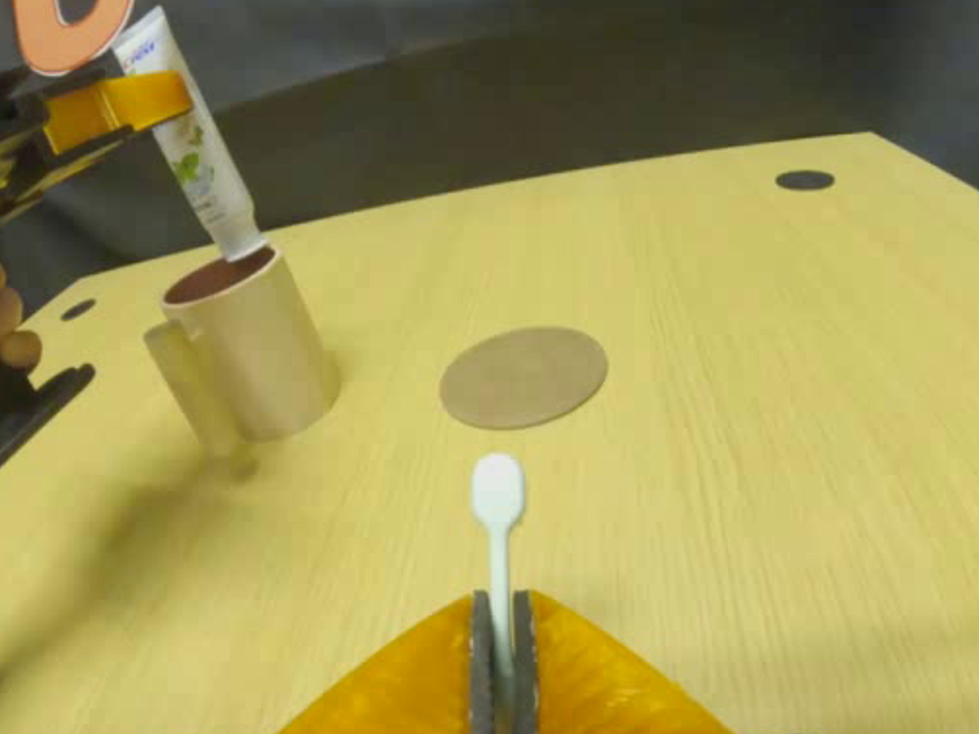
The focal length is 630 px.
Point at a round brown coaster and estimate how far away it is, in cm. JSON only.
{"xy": [522, 378], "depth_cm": 32.5}
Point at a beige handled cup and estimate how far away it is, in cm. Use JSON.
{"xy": [246, 365], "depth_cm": 29.5}
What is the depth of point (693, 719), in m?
0.08
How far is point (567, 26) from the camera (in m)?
0.58
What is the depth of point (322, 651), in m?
0.19
